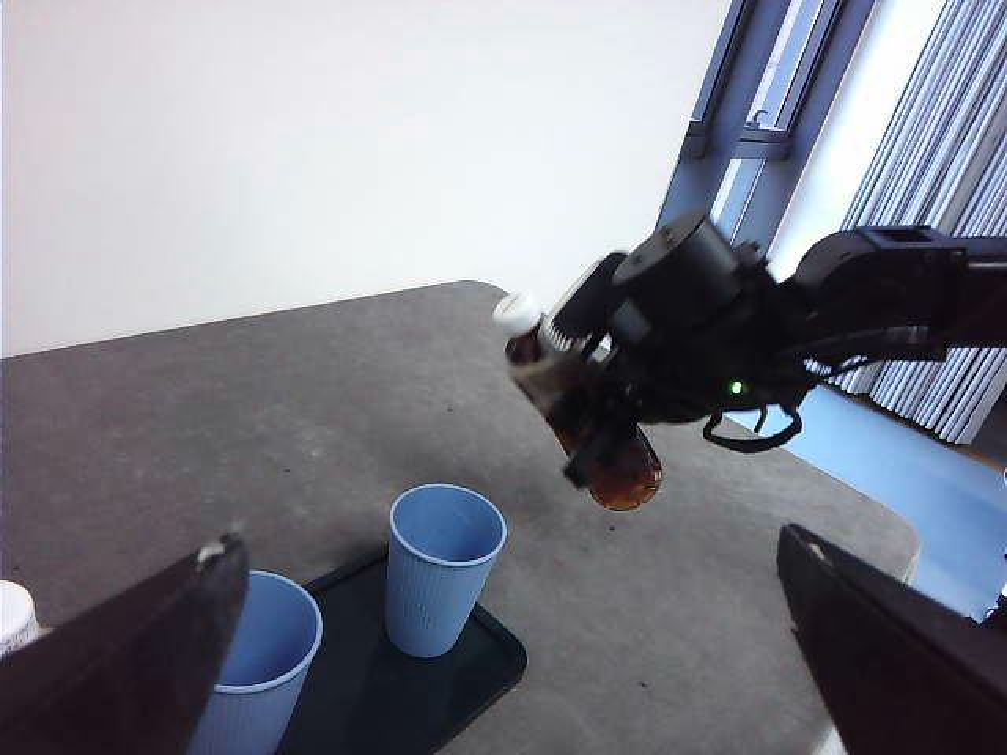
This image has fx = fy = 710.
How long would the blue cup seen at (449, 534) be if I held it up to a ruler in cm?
~12.6 centimeters.
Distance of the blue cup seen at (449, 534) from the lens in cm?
~55.2 centimeters.
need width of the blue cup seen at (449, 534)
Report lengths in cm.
~7.1 centimeters.
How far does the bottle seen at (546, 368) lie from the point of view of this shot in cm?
~49.5 centimeters.
